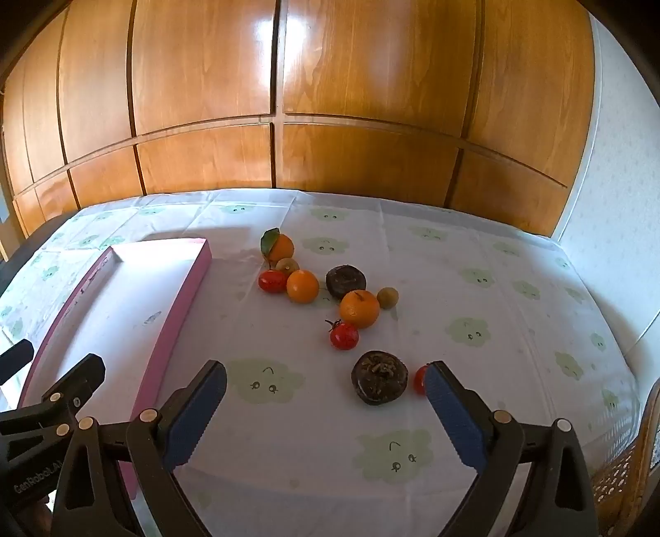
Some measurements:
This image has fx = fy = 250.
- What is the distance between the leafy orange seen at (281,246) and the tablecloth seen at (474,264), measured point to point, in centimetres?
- 30.3 cm.
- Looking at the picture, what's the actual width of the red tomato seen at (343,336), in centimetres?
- 2.8 cm.
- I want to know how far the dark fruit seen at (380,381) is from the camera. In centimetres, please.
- 19.0 cm.
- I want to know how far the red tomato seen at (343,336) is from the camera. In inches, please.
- 9.0 in.
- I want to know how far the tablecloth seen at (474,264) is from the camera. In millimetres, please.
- 363 mm.
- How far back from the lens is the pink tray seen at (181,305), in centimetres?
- 23.0 cm.
